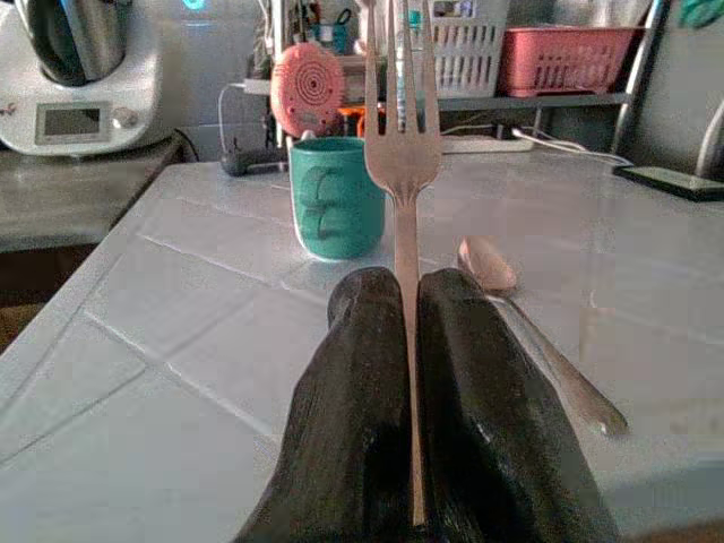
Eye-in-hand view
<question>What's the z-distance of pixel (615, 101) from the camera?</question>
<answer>0.897 metres</answer>
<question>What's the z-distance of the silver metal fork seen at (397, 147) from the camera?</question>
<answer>0.130 metres</answer>
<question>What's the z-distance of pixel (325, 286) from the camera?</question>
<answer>0.336 metres</answer>
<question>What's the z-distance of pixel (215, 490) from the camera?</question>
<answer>0.182 metres</answer>
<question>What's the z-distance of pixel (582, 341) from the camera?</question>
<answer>0.273 metres</answer>
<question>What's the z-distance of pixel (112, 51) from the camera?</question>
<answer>0.819 metres</answer>
